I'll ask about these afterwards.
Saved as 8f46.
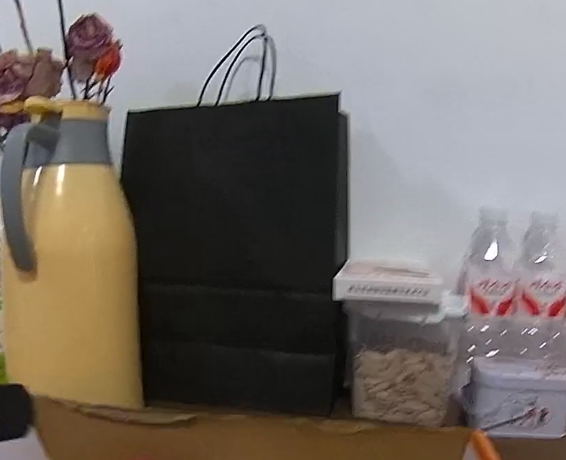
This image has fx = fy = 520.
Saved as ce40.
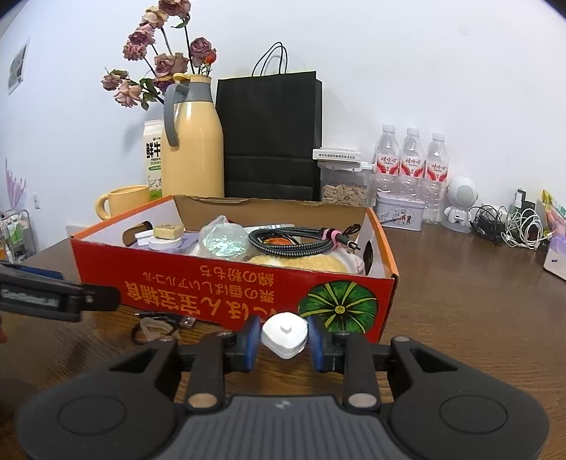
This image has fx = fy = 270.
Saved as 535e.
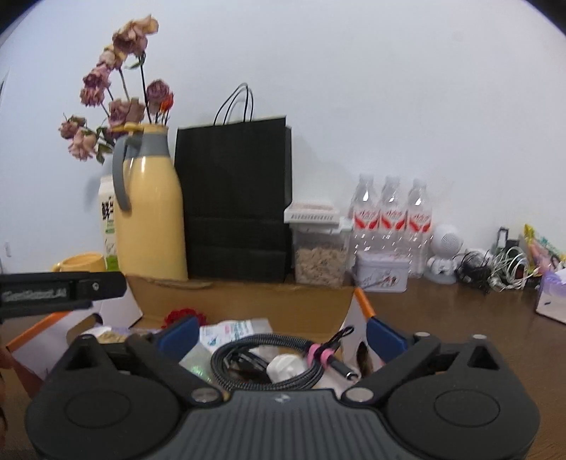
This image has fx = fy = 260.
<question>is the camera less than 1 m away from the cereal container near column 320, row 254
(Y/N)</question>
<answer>Y</answer>
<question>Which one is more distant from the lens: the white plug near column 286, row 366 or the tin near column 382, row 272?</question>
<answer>the tin</answer>
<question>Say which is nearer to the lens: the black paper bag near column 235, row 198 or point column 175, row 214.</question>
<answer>point column 175, row 214</answer>
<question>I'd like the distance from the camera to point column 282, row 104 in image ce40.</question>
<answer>approximately 0.563 m</answer>
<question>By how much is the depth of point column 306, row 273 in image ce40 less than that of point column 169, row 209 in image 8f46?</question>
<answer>0.372 m</answer>
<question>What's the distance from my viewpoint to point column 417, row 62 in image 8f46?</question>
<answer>approximately 0.594 m</answer>
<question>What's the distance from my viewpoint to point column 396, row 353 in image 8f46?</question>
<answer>approximately 0.474 m</answer>
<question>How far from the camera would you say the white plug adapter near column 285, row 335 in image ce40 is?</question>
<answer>approximately 0.127 m</answer>
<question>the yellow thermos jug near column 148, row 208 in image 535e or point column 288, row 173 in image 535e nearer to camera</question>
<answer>the yellow thermos jug near column 148, row 208 in image 535e</answer>
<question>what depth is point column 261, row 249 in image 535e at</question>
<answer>approximately 0.518 m</answer>
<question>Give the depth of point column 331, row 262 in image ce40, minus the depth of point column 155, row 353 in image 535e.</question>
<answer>0.155 m</answer>
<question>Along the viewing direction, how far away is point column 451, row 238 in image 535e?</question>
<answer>approximately 0.500 m</answer>
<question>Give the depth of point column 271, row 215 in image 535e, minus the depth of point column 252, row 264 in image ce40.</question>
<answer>0.308 m</answer>
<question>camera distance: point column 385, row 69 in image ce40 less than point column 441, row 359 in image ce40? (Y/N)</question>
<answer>N</answer>
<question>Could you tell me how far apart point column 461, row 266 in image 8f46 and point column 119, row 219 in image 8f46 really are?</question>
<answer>approximately 0.381 m</answer>
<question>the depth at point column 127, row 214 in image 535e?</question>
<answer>approximately 0.385 m</answer>
